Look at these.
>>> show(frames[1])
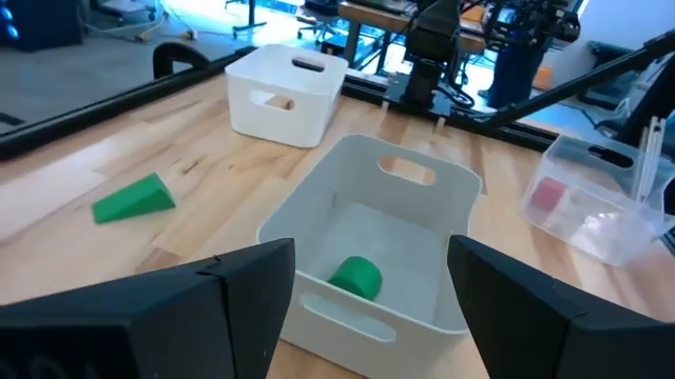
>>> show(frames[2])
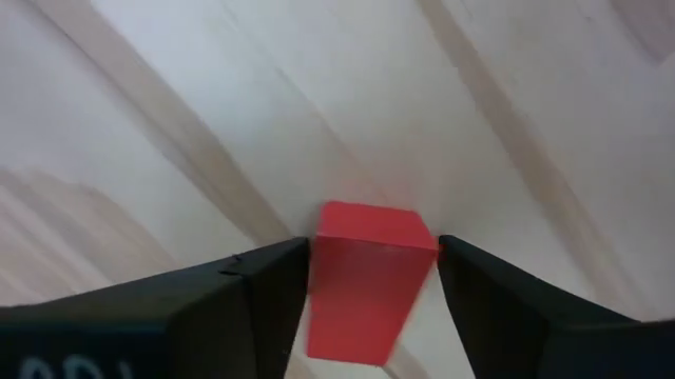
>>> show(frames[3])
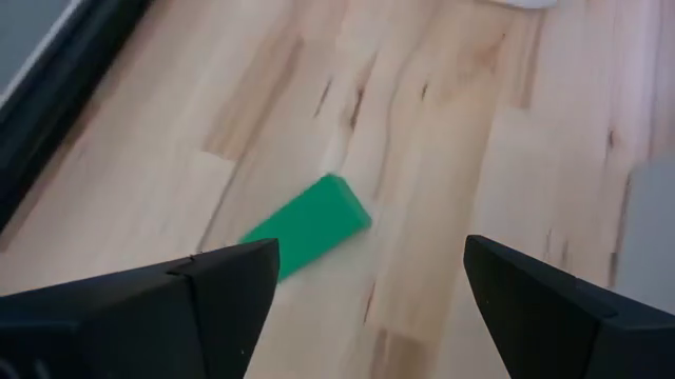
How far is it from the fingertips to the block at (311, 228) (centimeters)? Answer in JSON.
{"value_cm": 6.5}
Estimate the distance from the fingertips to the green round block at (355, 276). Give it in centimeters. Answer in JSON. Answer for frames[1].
{"value_cm": 17.0}
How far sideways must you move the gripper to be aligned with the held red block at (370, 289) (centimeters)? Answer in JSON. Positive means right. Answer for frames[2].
{"right_cm": -0.2}
